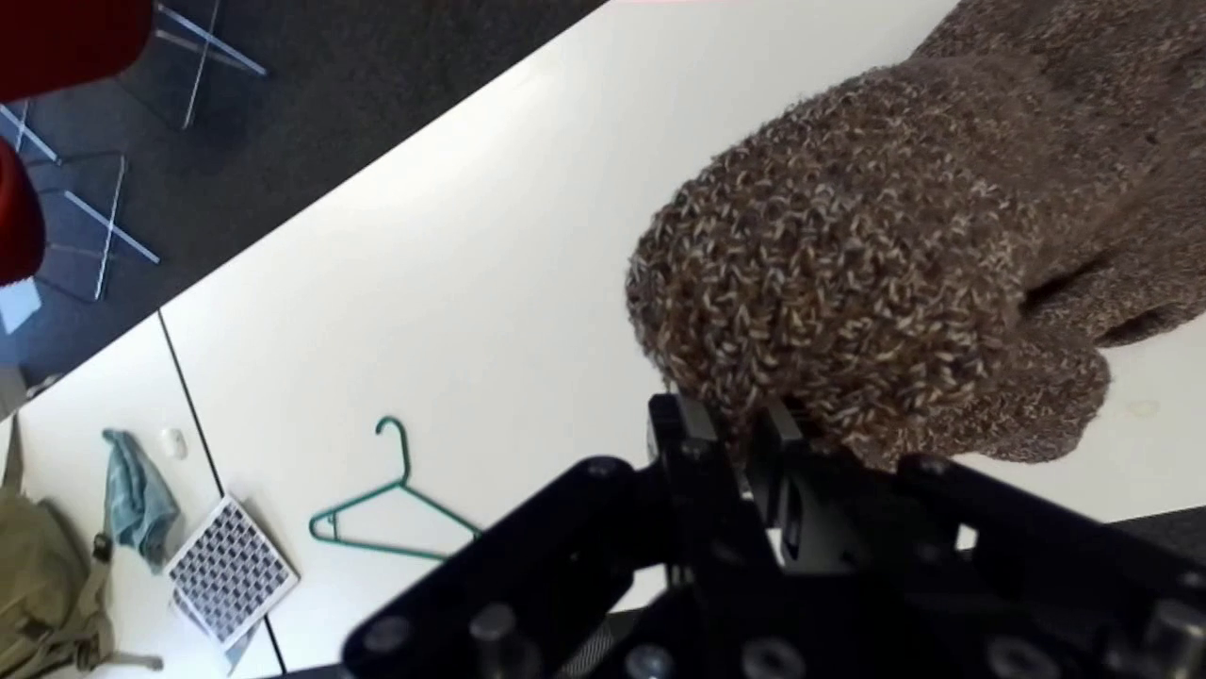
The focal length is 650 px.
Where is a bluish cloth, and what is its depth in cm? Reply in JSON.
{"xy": [139, 500], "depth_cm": 127.8}
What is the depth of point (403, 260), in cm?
97.6
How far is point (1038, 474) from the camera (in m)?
0.659
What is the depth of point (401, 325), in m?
0.990
